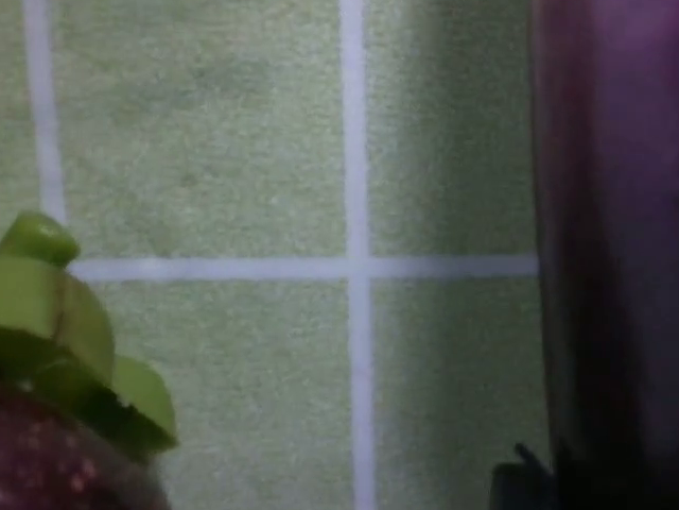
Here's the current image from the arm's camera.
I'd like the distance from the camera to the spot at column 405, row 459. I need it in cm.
That's 13.6 cm.
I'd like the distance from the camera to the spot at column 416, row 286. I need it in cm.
That's 13.3 cm.
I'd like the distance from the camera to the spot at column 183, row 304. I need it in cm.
That's 13.8 cm.
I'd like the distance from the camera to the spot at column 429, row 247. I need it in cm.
That's 13.2 cm.
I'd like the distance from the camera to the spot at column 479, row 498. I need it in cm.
That's 13.7 cm.
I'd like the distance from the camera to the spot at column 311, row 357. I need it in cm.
That's 13.6 cm.
